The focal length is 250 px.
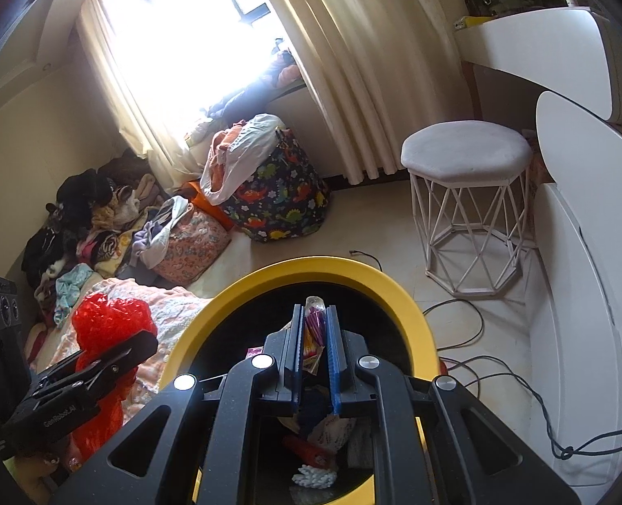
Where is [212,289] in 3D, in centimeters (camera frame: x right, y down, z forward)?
(-54.5, 20.2, 130.6)

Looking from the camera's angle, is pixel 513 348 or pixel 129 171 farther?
pixel 129 171

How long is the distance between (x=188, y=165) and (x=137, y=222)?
576mm

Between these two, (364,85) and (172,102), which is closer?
(364,85)

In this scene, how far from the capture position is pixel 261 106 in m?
1.176

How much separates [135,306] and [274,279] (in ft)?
0.529

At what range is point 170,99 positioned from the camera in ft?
4.633

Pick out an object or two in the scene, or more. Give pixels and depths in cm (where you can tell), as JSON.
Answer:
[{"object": "snack wrapper", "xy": [315, 331], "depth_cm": 11.9}, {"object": "white wire stool", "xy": [468, 196]}]

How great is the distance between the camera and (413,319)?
0.172 m

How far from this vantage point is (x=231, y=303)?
28.7 centimetres

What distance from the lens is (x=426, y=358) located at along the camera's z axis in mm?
145

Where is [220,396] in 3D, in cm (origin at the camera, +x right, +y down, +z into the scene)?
(-2.8, 4.4, 6.4)

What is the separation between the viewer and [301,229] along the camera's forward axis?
1.245 meters

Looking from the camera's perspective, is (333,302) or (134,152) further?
(134,152)

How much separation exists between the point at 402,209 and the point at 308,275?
969 mm

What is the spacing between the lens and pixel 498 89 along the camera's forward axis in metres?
0.668

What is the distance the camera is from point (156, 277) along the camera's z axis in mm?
1447

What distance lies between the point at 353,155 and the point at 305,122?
328 mm
